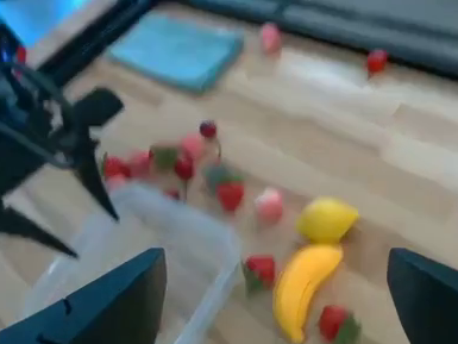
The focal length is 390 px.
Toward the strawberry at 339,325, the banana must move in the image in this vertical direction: down.
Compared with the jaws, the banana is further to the right in the image.
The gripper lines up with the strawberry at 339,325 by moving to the right.
